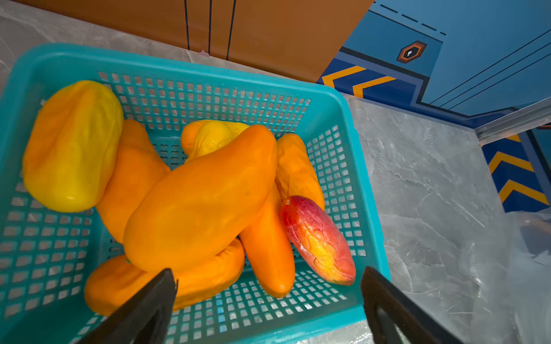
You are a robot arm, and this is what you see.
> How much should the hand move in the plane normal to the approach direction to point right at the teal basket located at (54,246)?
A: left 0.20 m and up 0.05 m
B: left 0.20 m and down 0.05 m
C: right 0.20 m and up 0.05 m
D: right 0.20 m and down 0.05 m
B
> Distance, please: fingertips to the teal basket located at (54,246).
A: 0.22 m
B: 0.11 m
A
